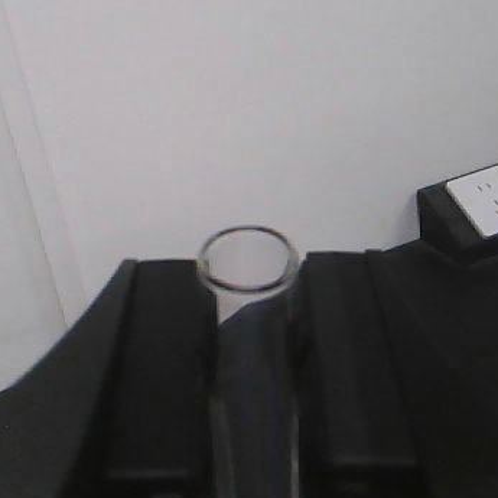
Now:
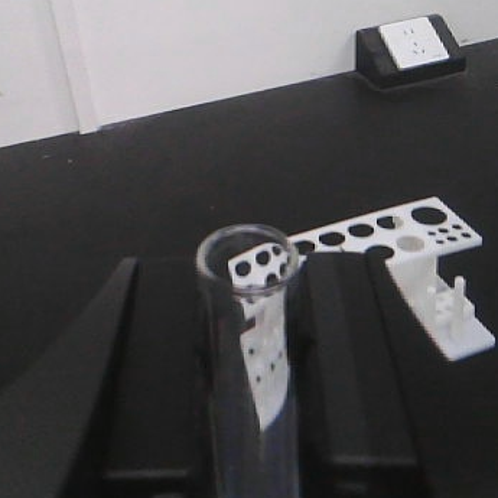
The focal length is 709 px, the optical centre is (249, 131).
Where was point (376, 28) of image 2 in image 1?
[441, 185]
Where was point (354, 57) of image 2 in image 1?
[418, 223]
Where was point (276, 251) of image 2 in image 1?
moved
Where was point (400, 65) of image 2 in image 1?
[483, 232]
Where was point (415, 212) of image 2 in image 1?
out of view
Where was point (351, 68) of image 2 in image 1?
[415, 237]
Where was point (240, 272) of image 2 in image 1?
moved
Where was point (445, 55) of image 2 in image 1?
out of view
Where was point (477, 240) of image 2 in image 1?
out of view
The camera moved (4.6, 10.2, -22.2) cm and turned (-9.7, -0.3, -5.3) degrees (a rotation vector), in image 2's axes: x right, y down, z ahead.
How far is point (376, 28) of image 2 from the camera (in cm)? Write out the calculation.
In image 1: (441, 185)
Lens distortion: small
With the camera's turn undone = (441, 185) rotated by (9.7, 0.3, 5.3) degrees = (445, 83)
Parallax in x = 445 - 376 = 69 px
Pixels from centre = 445 - 249 = 196 px
Depth = (focal length * move right - pixels from centre * move ahead) / parallax = (709 * 4.6 - 196 * (-22.2)) / 69 = (3261.4 - (-4351.2)) / 69 = 7612.6 / 69 = 110.3 cm
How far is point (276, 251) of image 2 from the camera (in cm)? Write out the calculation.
In image 1: it moved, so can't triangulate
Estimated depth: about 11.6 cm
